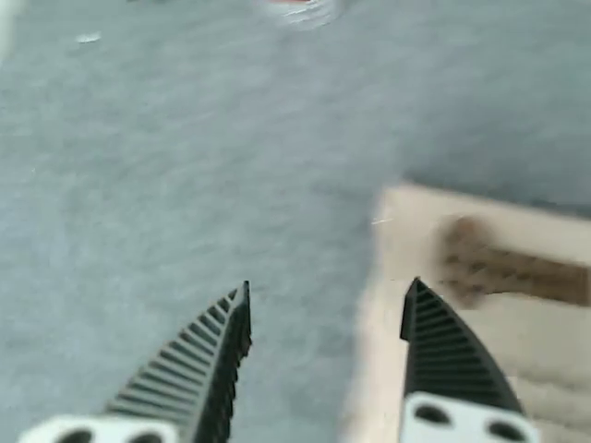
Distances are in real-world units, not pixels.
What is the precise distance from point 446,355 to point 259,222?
7.68 inches

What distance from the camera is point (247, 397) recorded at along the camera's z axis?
265mm

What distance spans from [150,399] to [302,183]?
20.9cm

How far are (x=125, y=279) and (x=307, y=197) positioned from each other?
0.131m

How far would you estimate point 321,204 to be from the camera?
278 mm

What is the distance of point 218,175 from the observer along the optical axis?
0.921 ft

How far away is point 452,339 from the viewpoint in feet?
0.318

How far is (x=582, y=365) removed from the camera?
0.792 ft

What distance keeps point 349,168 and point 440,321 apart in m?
0.183

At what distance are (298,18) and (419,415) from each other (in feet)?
0.898

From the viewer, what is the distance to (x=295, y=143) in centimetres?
28.2

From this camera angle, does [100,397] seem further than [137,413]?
Yes

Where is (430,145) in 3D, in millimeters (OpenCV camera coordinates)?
(95, -47, 275)

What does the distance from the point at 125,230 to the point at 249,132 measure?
10.5cm

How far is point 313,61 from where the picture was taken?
11.17 inches

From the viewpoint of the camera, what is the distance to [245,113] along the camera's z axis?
0.285m

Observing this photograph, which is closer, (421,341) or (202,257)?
(421,341)

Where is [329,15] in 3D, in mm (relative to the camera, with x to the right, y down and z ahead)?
(30, -137, 287)

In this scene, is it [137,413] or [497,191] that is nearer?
[137,413]

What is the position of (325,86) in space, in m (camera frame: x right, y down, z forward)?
(0.027, -0.087, 0.282)

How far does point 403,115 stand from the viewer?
27.8cm
